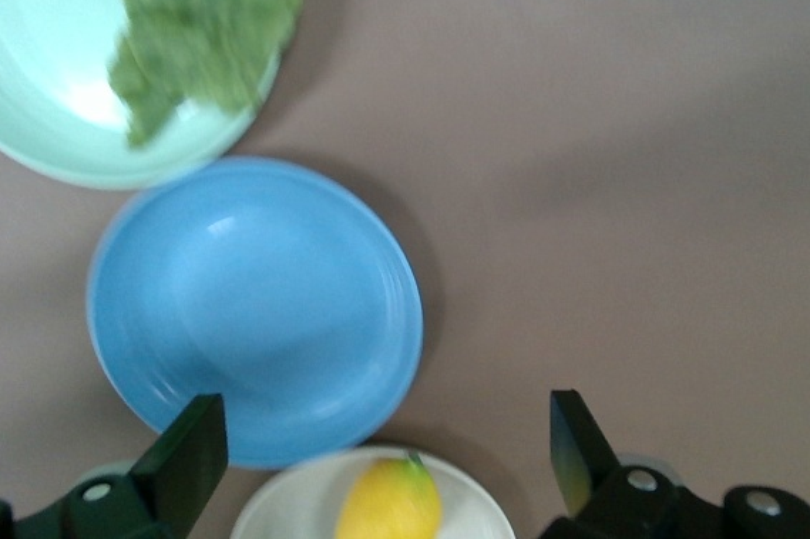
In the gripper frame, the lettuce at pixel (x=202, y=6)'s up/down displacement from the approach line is 148 mm up.
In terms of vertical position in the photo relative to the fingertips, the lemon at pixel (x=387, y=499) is further down.
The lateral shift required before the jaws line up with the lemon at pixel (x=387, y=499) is 11 mm to the left.
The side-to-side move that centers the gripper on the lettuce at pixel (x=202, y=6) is 109 mm to the left.
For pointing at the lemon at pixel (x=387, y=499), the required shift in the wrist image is down.
